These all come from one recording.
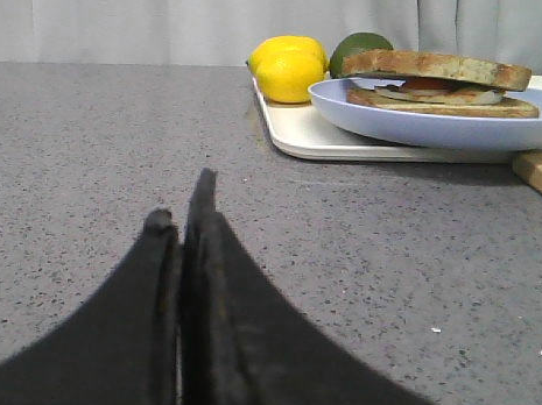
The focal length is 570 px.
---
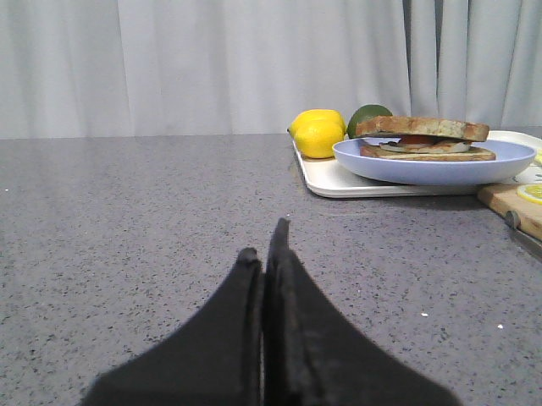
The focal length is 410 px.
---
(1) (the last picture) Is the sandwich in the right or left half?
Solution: Right.
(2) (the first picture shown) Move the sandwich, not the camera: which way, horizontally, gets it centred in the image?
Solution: Left.
